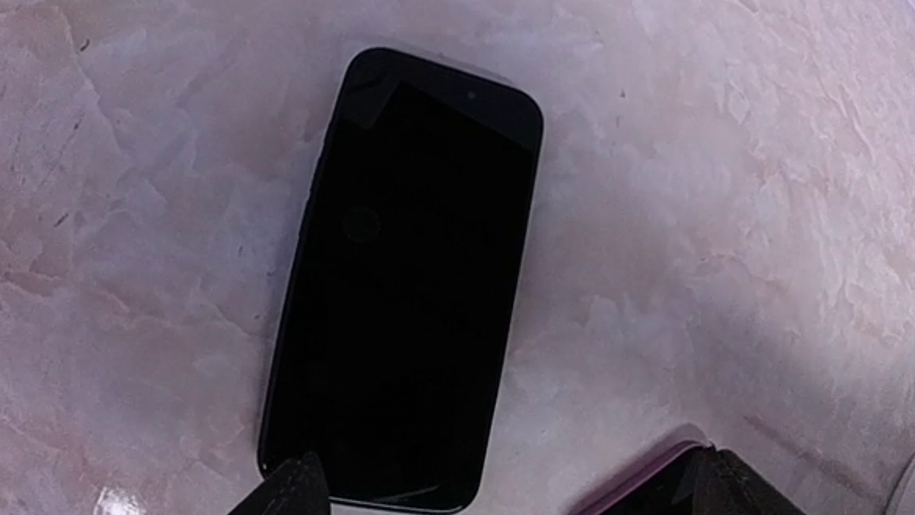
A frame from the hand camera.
The phone at 383,385 lies to the gripper's left.
In camera coordinates, the phone at 383,385 has a depth of 0.162 meters.
